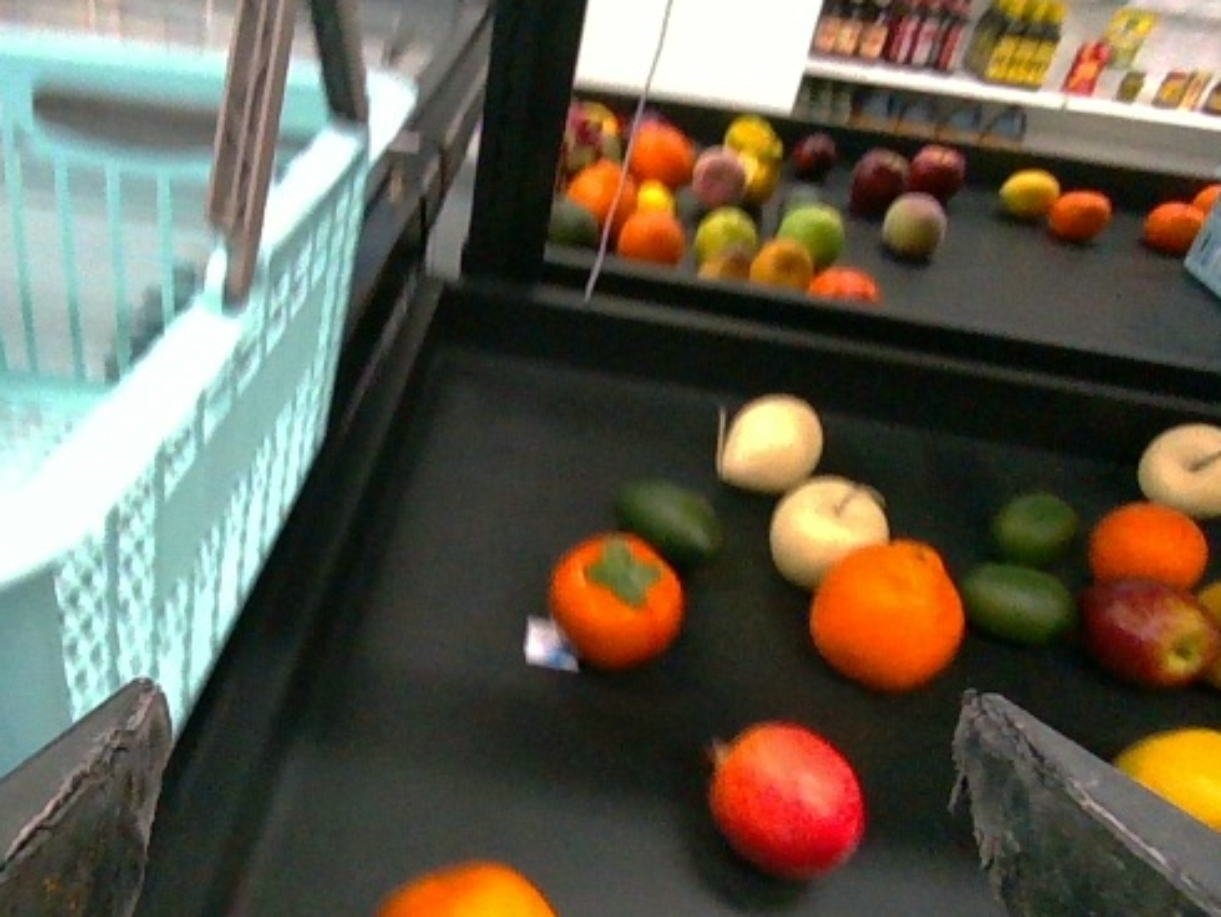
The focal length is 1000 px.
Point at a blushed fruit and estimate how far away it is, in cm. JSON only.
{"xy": [786, 801], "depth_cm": 50.3}
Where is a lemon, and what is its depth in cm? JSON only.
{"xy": [1207, 773], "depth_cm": 56.2}
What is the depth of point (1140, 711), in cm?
68.1
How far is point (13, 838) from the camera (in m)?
0.074
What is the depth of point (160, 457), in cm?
23.9
